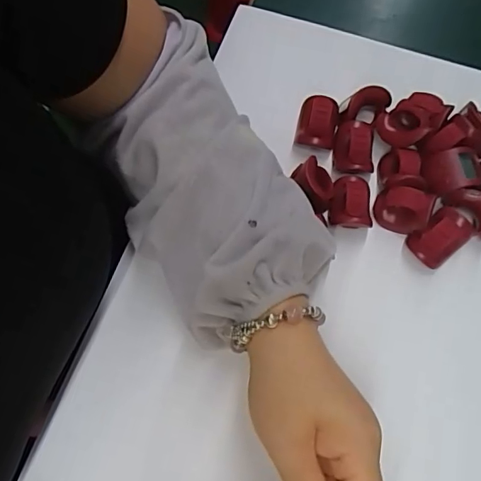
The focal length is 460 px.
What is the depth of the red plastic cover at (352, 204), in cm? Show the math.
Edge pixels: (350, 175), (350, 227)
Physical size ≈ 3.8 cm
Apparent size = 227 - 175 = 52 px
Distance from the camera = focal length · physical size / apparent size = 460 · 3.8 / 52 = 33.6 cm
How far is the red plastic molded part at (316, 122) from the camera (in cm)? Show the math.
Edge pixels: (323, 95), (312, 147)
Physical size ≈ 4.1 cm
Apparent size = √((323 - 312)² + (147 - 95)²) = 53 px
Distance from the camera = focal length · physical size / apparent size = 460 · 4.1 / 53 = 35.6 cm
